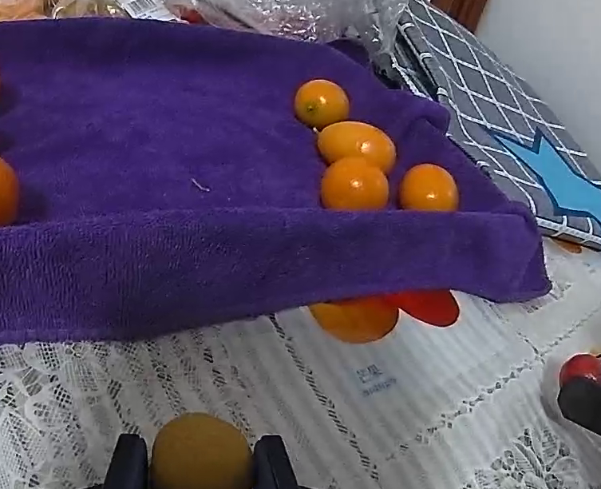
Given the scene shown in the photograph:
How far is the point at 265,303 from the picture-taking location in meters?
0.169

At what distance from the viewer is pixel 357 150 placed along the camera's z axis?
0.828 feet

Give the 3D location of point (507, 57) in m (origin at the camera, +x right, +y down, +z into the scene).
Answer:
(0.307, -0.274, 0.632)

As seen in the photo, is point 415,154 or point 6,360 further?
point 415,154

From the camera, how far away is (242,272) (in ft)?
0.508

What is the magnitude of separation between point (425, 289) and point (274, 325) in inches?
3.33

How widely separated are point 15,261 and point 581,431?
0.236 metres

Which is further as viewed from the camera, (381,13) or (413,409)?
(381,13)

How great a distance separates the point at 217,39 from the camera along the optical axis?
311 mm

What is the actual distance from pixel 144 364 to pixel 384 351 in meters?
0.091

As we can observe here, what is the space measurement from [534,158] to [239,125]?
27.2cm

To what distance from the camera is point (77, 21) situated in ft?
0.847

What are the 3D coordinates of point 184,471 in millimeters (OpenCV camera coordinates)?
(-25, 50, 99)

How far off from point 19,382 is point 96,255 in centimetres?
4.4

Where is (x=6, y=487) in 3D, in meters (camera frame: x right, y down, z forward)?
(-0.072, 0.059, 0.095)

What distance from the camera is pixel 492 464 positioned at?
0.158 m

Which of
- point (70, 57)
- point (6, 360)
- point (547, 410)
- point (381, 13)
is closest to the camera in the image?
point (6, 360)

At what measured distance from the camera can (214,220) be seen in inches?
5.57

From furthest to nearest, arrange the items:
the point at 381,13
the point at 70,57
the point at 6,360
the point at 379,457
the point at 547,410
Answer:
1. the point at 381,13
2. the point at 70,57
3. the point at 547,410
4. the point at 379,457
5. the point at 6,360

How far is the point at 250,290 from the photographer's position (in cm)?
16.1

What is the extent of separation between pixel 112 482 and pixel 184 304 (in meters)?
0.069

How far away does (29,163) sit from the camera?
18.5cm

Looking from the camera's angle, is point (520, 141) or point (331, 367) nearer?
point (331, 367)
